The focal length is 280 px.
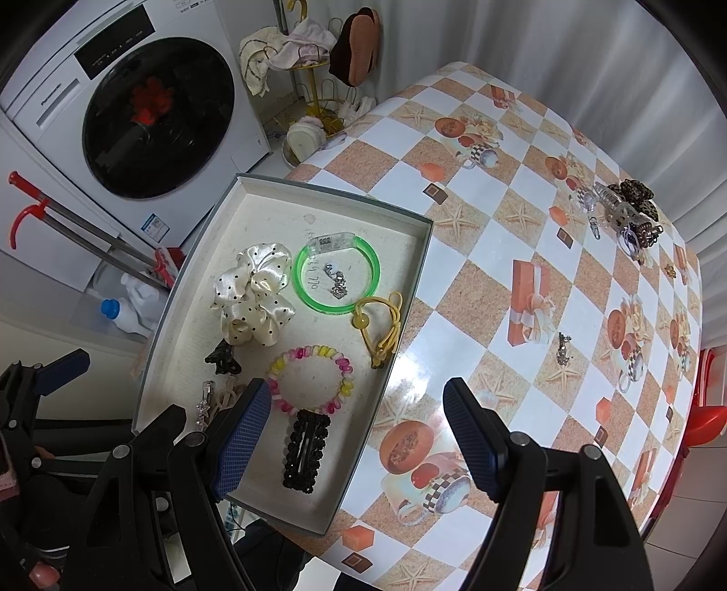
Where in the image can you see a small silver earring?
(564,348)

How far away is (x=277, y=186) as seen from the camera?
25.9 centimetres

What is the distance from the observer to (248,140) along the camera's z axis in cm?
83.2

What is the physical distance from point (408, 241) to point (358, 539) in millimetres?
296

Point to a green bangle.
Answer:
[336,279]

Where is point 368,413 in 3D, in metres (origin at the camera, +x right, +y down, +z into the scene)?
(0.010, 0.086, 0.221)

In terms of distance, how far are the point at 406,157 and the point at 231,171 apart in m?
0.840

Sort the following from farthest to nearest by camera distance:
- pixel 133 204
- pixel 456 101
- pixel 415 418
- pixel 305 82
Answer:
1. pixel 305 82
2. pixel 133 204
3. pixel 456 101
4. pixel 415 418

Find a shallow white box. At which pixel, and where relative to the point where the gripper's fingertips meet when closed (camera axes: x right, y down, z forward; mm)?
[191, 318], offset (-170, -28, 122)

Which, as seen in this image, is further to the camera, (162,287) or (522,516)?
(162,287)

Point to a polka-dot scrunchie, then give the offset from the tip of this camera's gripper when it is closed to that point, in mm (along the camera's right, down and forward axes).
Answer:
(256, 291), offset (-86, -52, 98)

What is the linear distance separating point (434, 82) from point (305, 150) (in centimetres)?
57.5

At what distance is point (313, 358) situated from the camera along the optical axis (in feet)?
0.780

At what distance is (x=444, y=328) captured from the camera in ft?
0.812

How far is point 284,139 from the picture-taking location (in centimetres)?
102.6

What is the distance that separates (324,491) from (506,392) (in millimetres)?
191

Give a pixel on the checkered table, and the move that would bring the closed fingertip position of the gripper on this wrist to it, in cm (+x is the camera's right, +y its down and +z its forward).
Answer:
(500, 254), offset (15.2, -9.5, 13.6)

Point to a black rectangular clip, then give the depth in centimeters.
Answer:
(306, 450), 20.6 centimeters

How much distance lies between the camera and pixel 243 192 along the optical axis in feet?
0.912

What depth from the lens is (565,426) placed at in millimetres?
215

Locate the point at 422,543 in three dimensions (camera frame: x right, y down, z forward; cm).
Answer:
(6.4, 22.3, 19.3)

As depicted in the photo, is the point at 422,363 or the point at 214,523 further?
the point at 422,363

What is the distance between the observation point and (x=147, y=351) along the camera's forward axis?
25.2 cm
